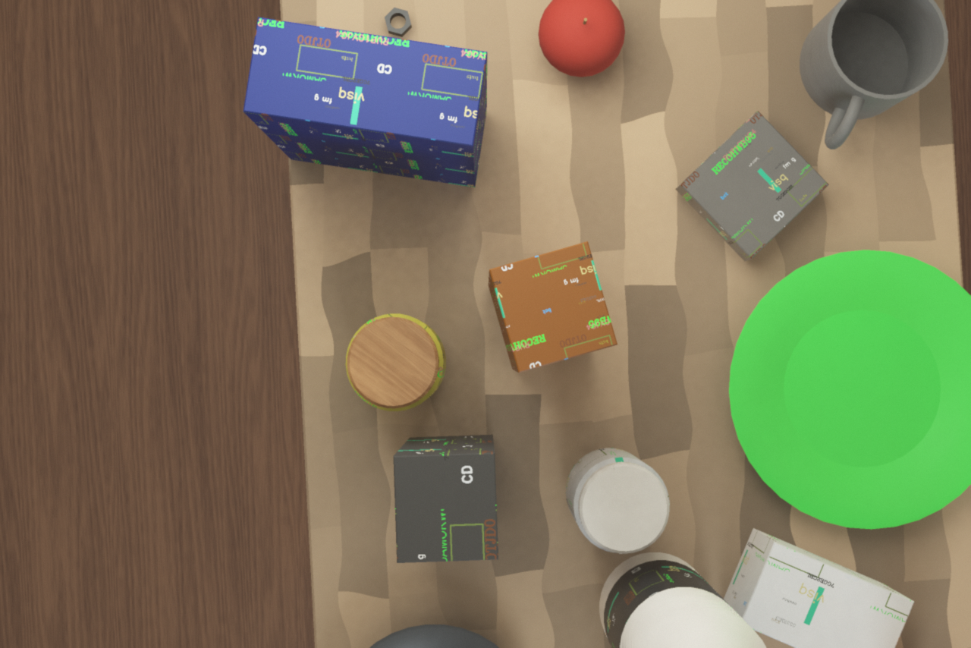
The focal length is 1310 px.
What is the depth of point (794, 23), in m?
1.05
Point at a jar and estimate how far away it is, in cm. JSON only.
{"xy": [395, 362], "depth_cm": 94.2}
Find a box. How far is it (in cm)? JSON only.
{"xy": [812, 599], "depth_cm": 96.2}
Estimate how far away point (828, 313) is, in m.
1.04
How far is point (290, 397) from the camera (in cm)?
167.7
